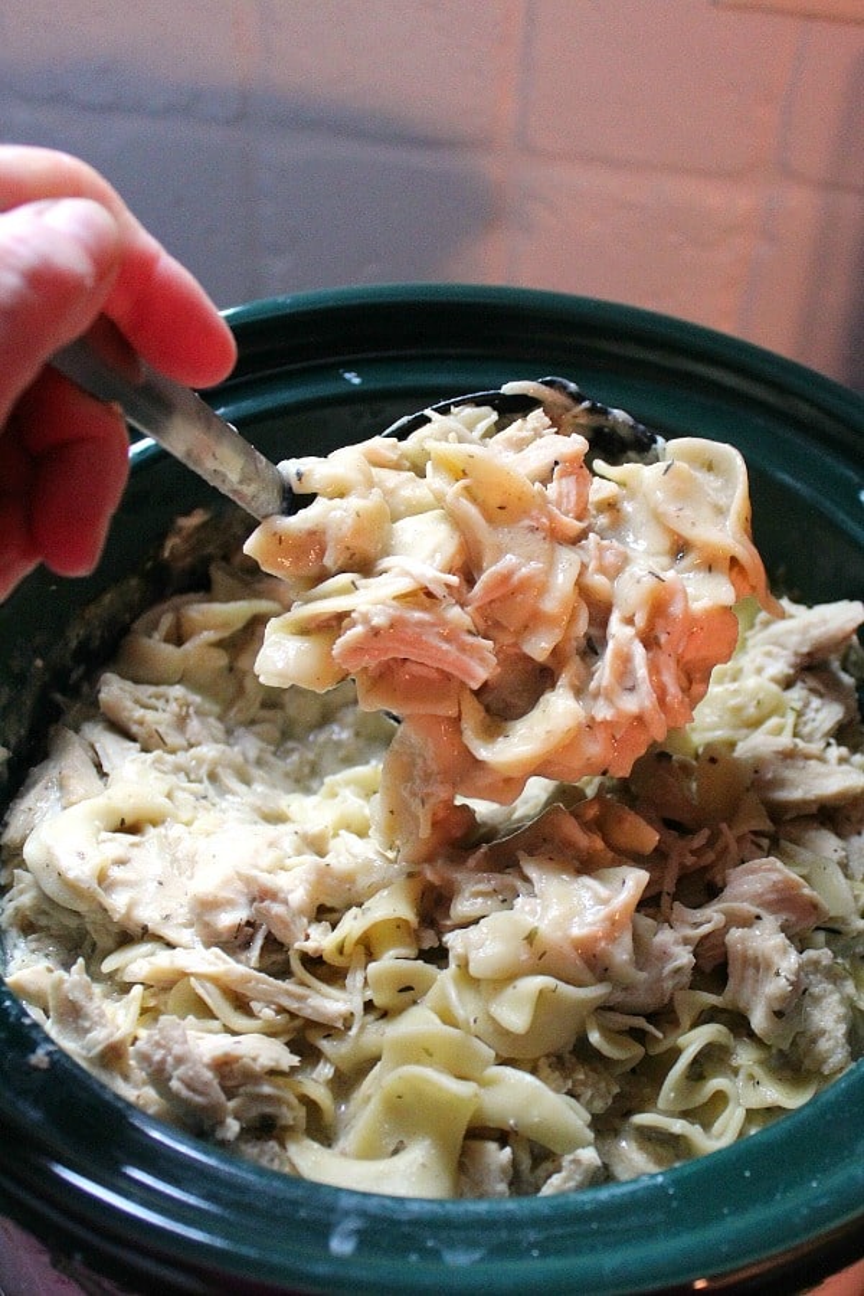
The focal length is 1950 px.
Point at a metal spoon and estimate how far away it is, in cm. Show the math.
Location: (264, 475)
Opposite edges: (56, 367), (661, 441)
Apparent size = sqrt((661 - 56)^2 + (441 - 367)^2) = 610 px
Real size ≈ 14.0 cm
Depth = focal length * real size / apparent size = 1950 * 14.0 / 610 = 44.8 cm
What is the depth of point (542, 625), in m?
0.471
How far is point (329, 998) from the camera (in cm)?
48.2
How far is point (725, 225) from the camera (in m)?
0.673
